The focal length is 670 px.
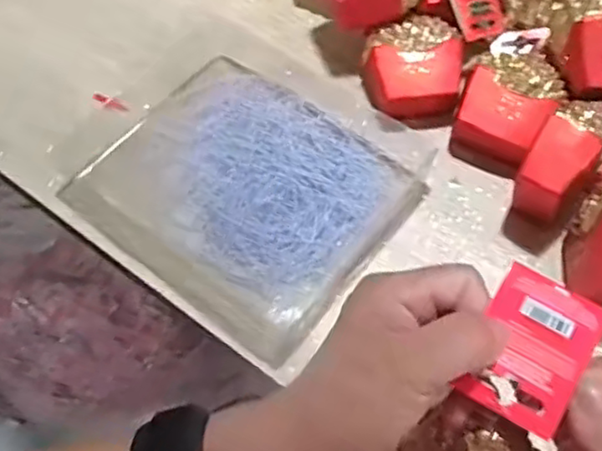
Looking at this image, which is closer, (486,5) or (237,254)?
(237,254)

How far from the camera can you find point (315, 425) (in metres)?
0.26

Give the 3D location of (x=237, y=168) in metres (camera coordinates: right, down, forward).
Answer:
(-0.046, -0.041, 0.484)

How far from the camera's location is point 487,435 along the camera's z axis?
0.987ft

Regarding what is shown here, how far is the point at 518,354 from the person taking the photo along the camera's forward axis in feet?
0.90

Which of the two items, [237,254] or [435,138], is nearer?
[237,254]

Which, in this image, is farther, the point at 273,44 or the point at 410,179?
the point at 273,44

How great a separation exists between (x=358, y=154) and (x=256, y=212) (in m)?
0.09

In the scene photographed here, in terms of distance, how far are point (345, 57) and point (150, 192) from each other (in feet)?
0.62

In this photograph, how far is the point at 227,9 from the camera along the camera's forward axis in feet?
1.91

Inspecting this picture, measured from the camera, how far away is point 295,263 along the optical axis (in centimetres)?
45.1

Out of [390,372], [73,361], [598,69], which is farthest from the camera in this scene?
[73,361]

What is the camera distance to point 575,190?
0.42 metres

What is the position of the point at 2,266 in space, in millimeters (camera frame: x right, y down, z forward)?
(-412, 56, 952)

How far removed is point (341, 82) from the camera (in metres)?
0.54

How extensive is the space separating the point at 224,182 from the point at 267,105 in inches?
2.83

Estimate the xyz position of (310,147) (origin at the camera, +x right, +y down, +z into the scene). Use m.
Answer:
(0.007, -0.057, 0.486)

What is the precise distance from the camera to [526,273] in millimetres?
282

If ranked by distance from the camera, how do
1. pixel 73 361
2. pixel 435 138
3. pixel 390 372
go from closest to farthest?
pixel 390 372 → pixel 435 138 → pixel 73 361

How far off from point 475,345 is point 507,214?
23.6 cm

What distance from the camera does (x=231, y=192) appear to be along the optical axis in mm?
477

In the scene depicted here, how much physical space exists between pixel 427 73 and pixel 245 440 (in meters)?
0.32

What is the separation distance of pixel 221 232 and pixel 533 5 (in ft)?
0.99
